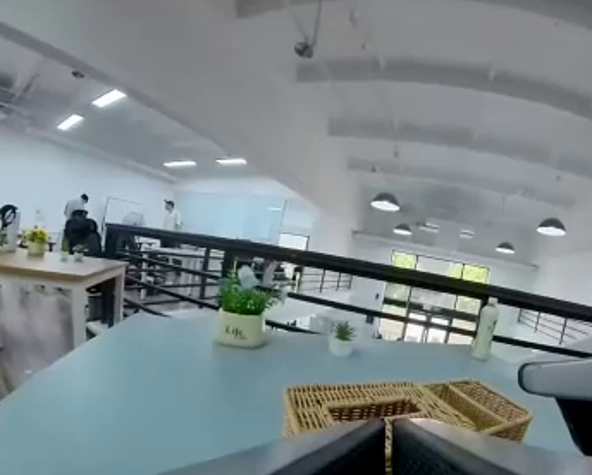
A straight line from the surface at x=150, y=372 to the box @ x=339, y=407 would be 0.37 meters long.
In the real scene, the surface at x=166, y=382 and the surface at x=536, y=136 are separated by 5.00 meters, point to point.
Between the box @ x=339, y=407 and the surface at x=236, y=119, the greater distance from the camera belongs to the surface at x=236, y=119.
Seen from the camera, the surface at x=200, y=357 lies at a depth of 0.51 meters.
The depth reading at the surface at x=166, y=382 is 0.40 meters.
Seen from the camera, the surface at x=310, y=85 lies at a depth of 4.06 meters.
